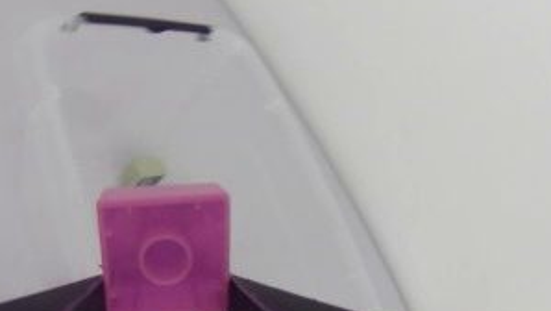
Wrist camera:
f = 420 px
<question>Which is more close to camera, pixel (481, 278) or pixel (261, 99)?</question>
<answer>pixel (261, 99)</answer>
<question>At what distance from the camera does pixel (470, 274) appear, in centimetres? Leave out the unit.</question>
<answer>55</answer>
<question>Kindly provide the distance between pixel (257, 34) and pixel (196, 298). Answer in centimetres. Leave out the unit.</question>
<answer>64</answer>
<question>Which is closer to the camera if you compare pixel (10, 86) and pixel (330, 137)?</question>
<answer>pixel (10, 86)</answer>
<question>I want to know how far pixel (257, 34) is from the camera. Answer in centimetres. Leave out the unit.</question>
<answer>69</answer>
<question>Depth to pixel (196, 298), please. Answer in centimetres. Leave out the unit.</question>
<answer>10</answer>
